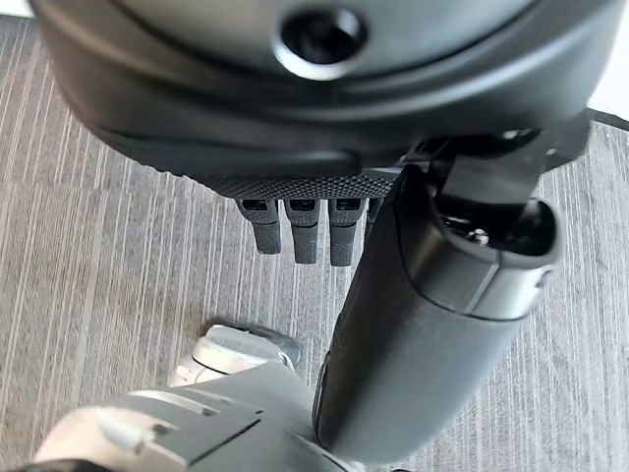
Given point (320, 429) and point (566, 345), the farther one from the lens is point (566, 345).
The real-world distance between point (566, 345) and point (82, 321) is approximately 0.95 m.
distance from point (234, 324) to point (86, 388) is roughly 0.25 m
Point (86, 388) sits 0.48 m from the camera.
